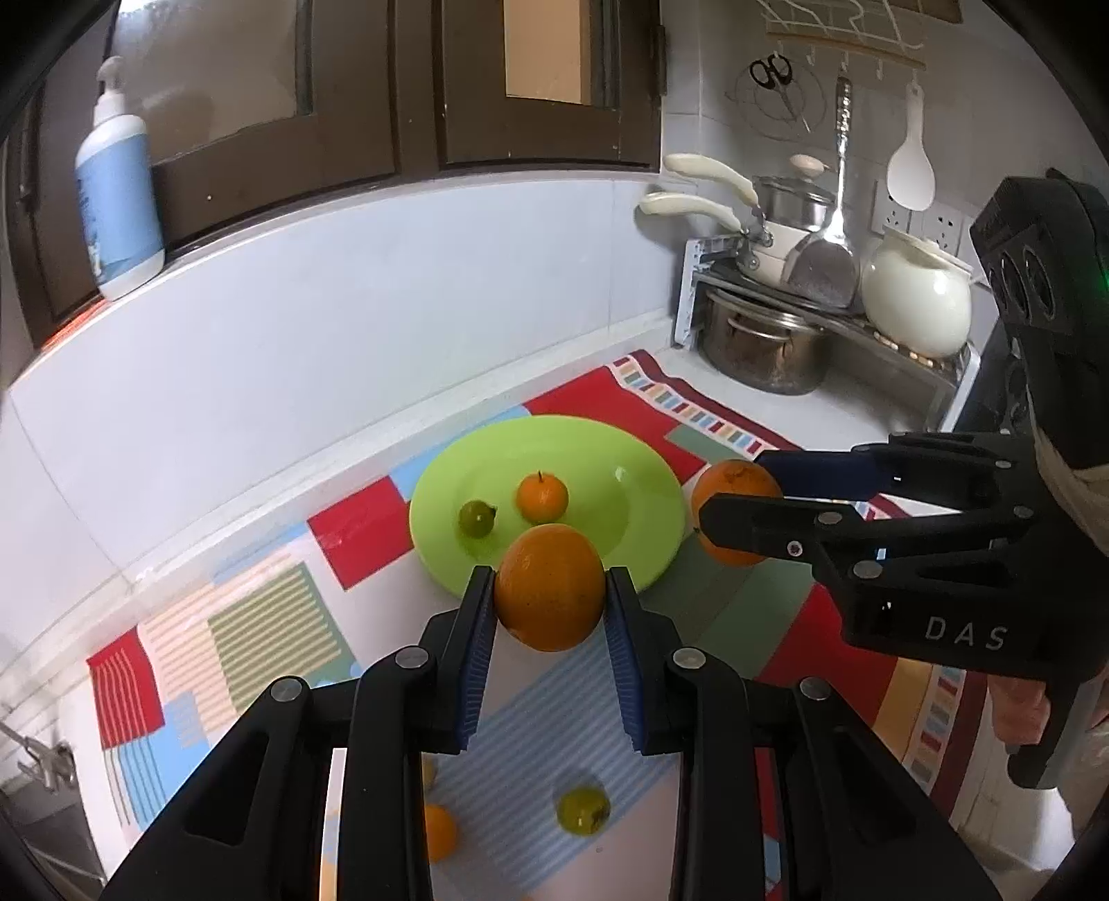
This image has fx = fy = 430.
Input: How wide is the small orange at (548,589) where the fingers would close on it? Measure in m. Use a full sentence.
Output: The physical width of the small orange at (548,589) comes out to 0.030 metres.
Input: I'd like to know which is nearer the camera: the green plate at (625,495) or the small orange at (548,589). Use a full sentence.
Output: Of the green plate at (625,495) and the small orange at (548,589), the shallower in depth is the small orange.
